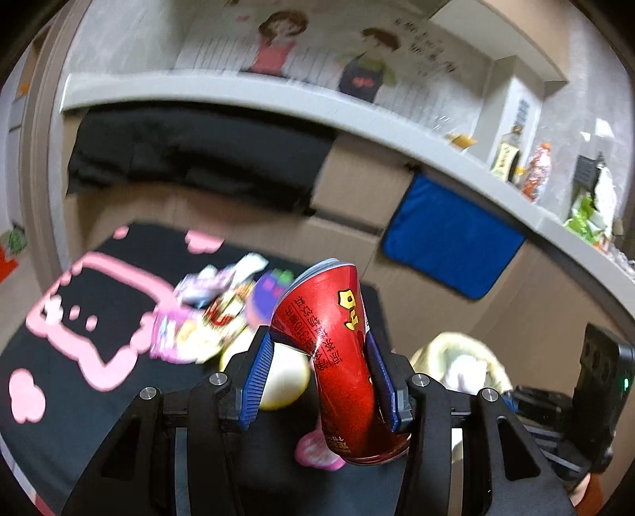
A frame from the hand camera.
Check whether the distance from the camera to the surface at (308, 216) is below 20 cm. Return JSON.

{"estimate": false}

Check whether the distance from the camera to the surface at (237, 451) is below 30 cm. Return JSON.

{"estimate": true}

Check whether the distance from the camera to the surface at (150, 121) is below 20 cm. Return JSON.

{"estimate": false}

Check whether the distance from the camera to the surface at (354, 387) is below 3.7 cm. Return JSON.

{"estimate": false}

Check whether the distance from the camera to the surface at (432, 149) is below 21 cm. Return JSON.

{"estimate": false}

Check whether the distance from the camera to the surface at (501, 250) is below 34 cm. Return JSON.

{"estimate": false}

